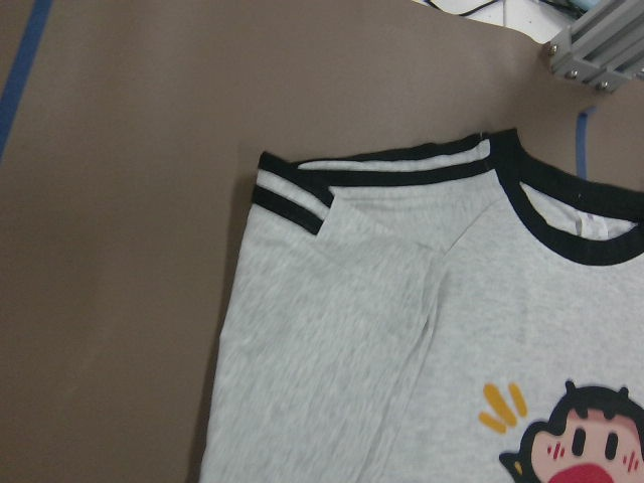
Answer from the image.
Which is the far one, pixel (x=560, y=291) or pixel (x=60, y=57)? Pixel (x=560, y=291).
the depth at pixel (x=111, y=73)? 280 mm.
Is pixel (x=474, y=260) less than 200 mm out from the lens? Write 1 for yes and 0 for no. 0
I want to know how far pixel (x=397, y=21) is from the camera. 356 mm.
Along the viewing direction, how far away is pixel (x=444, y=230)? 320 mm.
